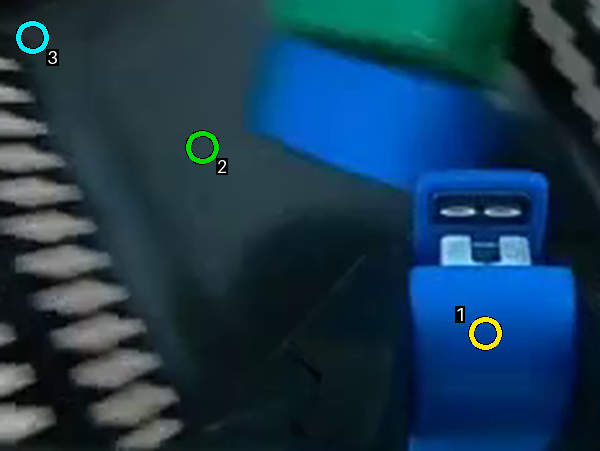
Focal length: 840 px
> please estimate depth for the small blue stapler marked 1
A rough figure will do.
8 centimetres.
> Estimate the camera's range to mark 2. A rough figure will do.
16 centimetres.
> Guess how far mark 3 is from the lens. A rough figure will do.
17 centimetres.
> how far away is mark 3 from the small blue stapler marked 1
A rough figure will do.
12 centimetres.
